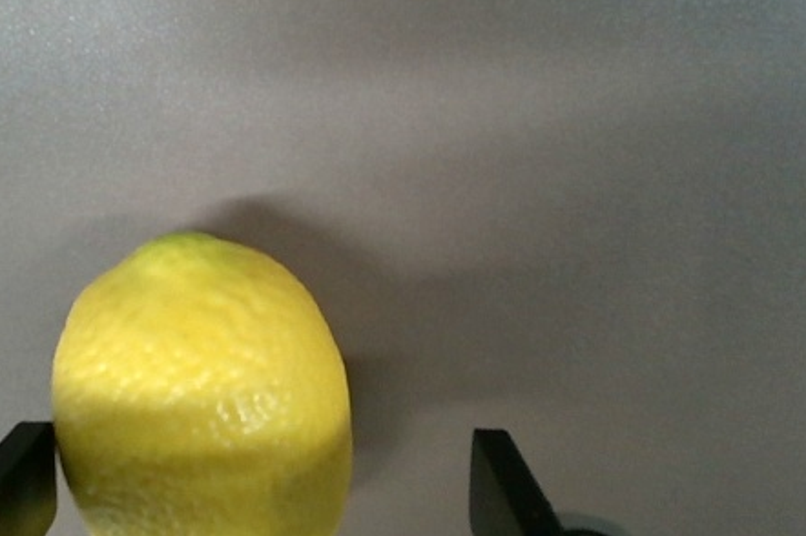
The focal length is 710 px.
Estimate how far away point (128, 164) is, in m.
0.179
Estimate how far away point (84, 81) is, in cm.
17.4
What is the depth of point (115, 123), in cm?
17.6
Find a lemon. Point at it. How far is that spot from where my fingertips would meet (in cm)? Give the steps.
Where the fingertips would meet: pixel (264, 462), depth ≈ 16.4 cm
Lemon: pixel (203, 405), depth ≈ 13.2 cm
Forward = object depth - fingertip depth = 13.2 - 16.4 = -3.2 cm
Right of the fingertips ≈ -0.9 cm
Down from the fingertips ≈ -2.3 cm
Total distance = sqrt(forward^2 + right^2 + down^2) = sqrt((-3.2)^2 + (-0.9)^2 + (-2.3)^2) = 4.0 cm
